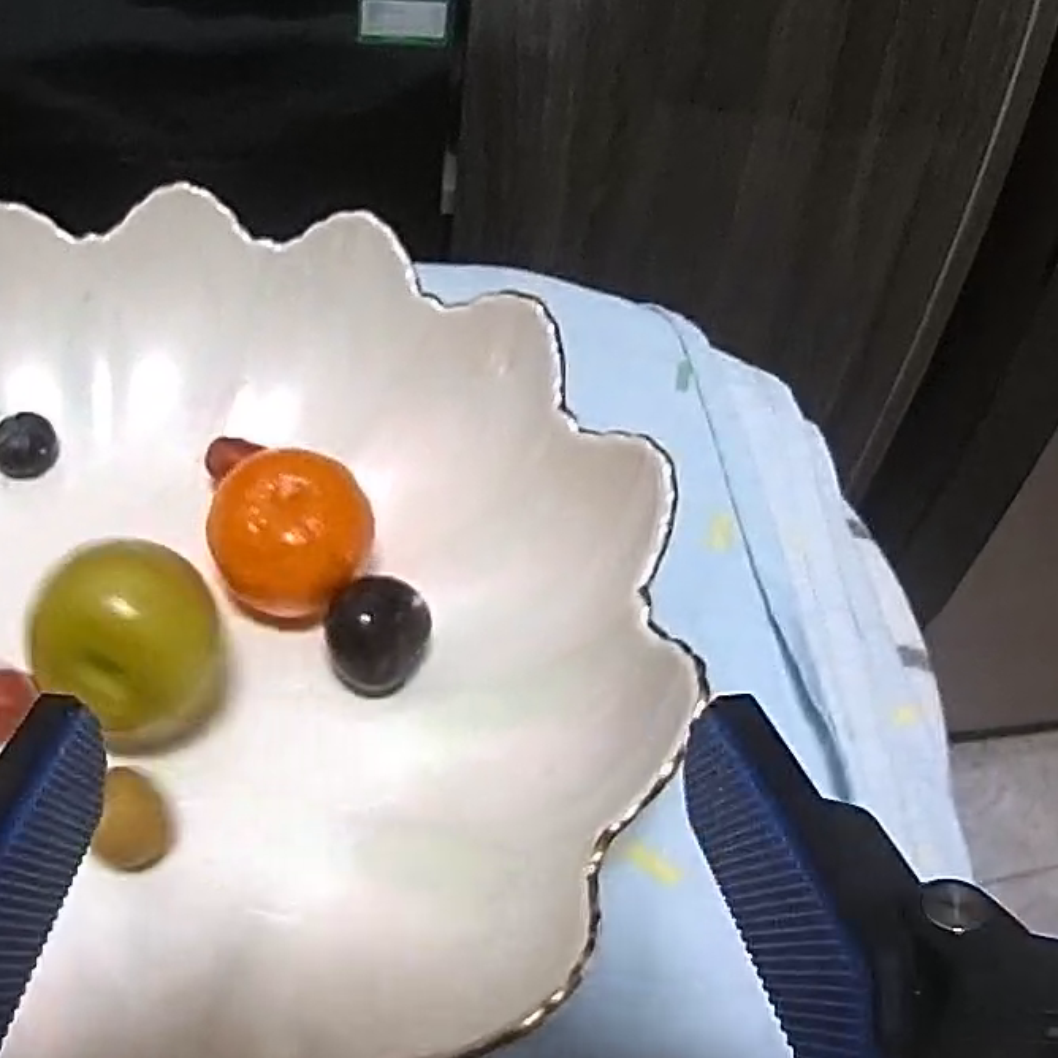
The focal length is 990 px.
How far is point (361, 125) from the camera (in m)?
0.492
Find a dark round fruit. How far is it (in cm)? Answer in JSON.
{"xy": [376, 623], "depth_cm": 23.4}
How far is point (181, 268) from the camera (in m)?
0.304
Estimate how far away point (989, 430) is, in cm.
53.5
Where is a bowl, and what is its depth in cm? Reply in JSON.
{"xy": [376, 895], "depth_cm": 19.9}
